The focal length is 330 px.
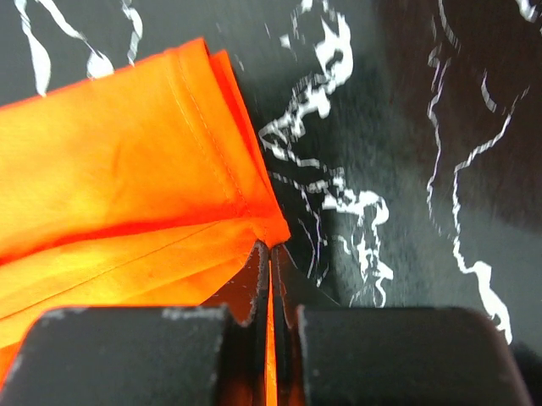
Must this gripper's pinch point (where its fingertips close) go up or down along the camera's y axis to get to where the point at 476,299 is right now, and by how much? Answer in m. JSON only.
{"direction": "down", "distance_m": 0.026}

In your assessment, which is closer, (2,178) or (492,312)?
(2,178)

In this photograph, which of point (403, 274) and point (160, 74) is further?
point (403, 274)

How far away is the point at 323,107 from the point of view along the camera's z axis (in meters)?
0.15

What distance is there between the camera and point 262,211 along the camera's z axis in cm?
14.7

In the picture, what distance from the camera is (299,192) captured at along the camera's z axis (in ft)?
0.51

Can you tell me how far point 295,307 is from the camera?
78 millimetres

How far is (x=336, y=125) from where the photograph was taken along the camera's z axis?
150mm

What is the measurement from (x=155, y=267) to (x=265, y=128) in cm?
7.8

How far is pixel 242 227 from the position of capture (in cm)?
14.4

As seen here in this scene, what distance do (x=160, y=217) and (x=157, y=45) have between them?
0.253 feet

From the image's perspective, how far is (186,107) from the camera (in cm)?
13.8

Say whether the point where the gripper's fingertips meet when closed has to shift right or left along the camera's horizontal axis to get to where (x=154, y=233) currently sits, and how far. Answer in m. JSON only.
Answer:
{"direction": "left", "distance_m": 0.050}

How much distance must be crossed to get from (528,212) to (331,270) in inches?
3.78

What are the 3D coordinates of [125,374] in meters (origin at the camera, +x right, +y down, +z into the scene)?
(-0.014, 0.016, 0.030)

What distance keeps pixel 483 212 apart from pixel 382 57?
0.09 m

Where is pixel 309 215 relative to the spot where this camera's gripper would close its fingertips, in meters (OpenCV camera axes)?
(0.018, -0.015, 0.007)

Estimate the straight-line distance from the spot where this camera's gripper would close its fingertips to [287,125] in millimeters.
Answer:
57

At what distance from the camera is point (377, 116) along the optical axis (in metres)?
0.15

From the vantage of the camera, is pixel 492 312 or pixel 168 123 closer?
pixel 168 123

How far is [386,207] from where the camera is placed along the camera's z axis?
0.509 ft

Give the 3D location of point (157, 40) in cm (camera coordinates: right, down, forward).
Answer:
(-5.2, -7.4, 14.7)

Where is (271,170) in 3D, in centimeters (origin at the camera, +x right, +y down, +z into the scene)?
(-0.1, -1.7, 15.4)

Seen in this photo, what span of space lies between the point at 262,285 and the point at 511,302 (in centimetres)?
13.8

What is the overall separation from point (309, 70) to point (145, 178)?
8.7 cm
